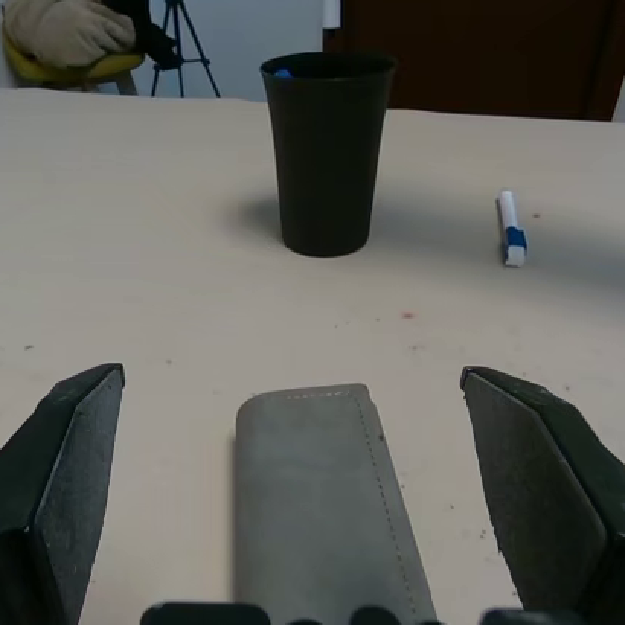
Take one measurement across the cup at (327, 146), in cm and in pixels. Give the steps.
True span ≈ 13.2 cm
Edges: (327, 52), (327, 256)
Apparent span = 256 - 52 = 204 px
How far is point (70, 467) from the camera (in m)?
0.092
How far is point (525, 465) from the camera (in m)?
0.094
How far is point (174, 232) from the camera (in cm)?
44.0
